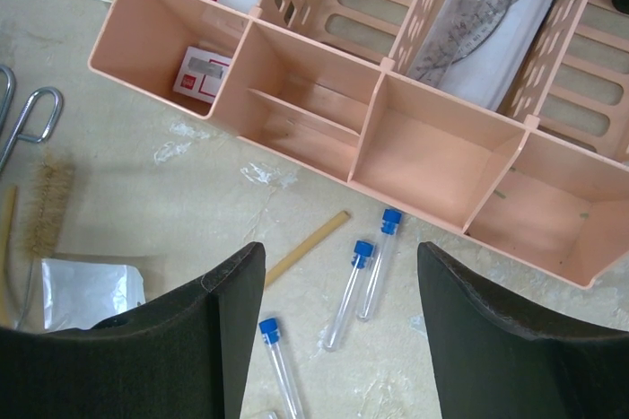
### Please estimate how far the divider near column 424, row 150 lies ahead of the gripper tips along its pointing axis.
Estimated 4.5 inches.

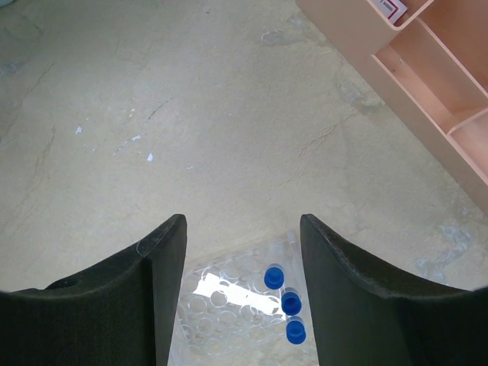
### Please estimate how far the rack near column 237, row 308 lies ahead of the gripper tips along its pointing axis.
Estimated 0.9 inches.

